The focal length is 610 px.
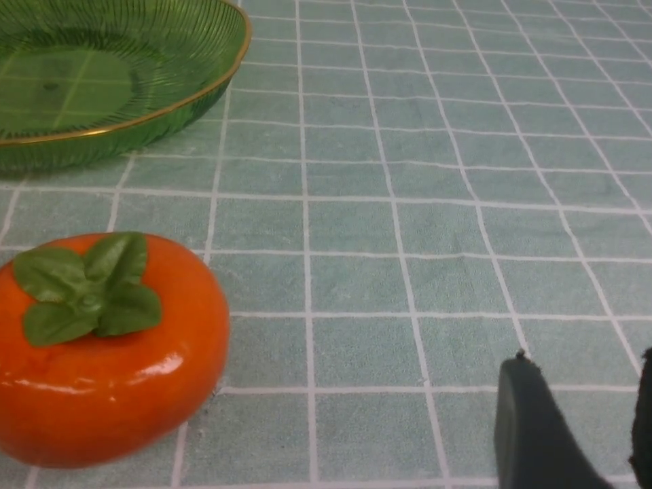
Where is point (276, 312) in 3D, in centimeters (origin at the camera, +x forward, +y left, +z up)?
(27.5, 2.2, -3.0)

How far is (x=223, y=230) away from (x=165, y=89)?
143 millimetres

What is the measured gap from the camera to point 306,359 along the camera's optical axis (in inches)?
10.10

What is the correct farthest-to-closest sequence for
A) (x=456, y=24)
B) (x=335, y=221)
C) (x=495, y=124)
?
(x=456, y=24) → (x=495, y=124) → (x=335, y=221)

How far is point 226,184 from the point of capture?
339 millimetres

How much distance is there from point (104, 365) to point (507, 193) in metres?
0.247

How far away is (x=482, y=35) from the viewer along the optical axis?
1.691 feet

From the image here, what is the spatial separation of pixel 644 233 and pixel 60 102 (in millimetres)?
351

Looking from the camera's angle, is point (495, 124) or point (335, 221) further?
point (495, 124)

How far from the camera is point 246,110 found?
398mm

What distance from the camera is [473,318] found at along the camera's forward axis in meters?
0.280

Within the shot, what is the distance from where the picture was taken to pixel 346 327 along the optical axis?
271mm

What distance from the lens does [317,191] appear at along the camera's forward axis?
34.1 cm

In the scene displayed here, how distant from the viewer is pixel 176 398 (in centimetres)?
19.5

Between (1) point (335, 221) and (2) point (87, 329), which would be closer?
(2) point (87, 329)

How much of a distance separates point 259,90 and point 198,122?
0.184 feet

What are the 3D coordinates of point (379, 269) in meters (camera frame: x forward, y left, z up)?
(0.299, -0.026, -0.012)

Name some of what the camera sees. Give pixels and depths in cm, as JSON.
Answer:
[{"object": "persimmon", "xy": [85, 354], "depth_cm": 18.8}]
